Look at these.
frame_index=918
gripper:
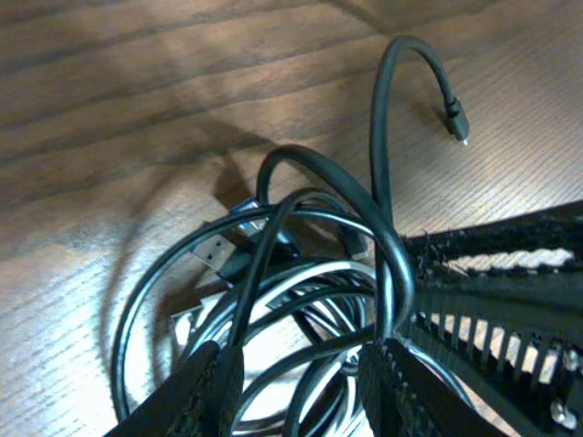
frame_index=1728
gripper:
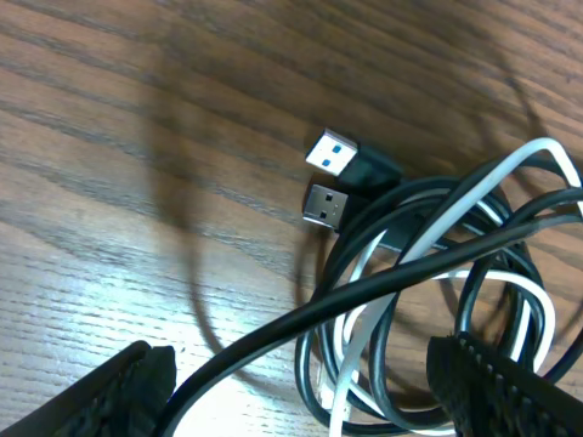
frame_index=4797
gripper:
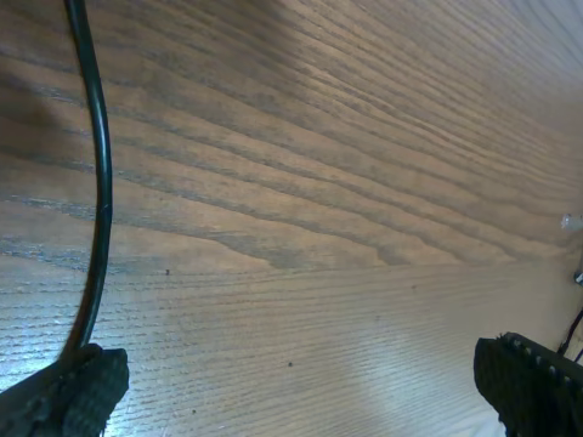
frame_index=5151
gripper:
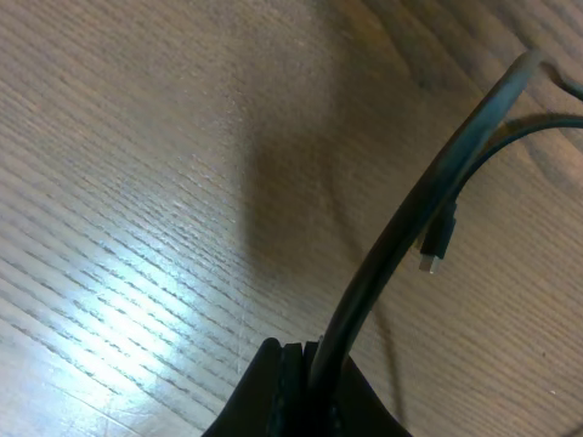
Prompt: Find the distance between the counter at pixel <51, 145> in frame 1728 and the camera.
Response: 118 millimeters

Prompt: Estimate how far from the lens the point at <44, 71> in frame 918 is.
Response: 123 millimeters

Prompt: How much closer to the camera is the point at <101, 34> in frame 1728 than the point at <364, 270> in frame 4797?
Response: 126 millimeters

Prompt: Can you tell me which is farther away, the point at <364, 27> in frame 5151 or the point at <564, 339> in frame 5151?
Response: the point at <564, 339> in frame 5151

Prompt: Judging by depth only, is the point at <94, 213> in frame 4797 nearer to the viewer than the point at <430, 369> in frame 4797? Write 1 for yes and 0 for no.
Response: 1

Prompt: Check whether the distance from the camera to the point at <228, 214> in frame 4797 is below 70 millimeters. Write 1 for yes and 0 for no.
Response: 0

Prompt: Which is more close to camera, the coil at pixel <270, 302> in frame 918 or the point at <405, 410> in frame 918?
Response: the point at <405, 410> in frame 918

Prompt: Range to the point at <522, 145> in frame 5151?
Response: 175 millimeters

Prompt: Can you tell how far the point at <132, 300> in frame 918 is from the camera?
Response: 137 millimeters

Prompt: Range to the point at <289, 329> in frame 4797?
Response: 212 millimeters

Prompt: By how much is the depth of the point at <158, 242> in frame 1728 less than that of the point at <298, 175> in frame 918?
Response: 42 millimeters

